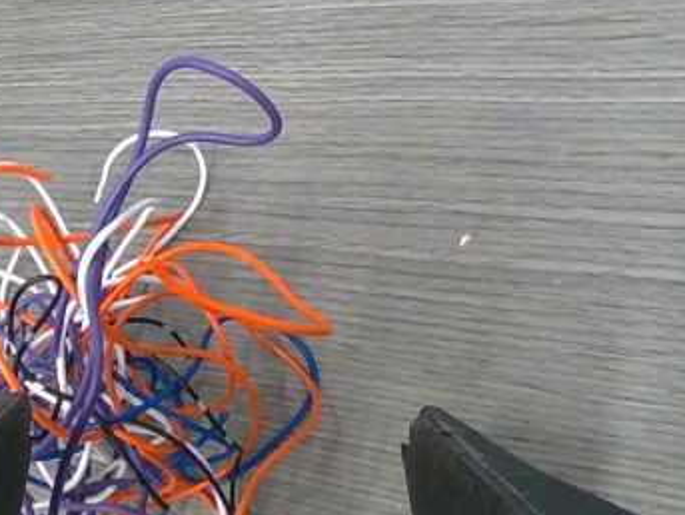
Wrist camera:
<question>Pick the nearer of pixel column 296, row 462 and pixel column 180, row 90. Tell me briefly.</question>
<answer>Pixel column 296, row 462, it seems.</answer>
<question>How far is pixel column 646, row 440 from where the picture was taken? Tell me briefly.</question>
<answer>19.2 centimeters, roughly.</answer>
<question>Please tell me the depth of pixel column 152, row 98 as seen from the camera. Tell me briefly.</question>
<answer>Maybe 25.2 centimeters.</answer>
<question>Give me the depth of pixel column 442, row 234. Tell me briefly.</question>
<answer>22.0 centimeters, roughly.</answer>
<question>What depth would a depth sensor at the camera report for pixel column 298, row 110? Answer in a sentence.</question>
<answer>It's roughly 24.3 centimeters from the lens.</answer>
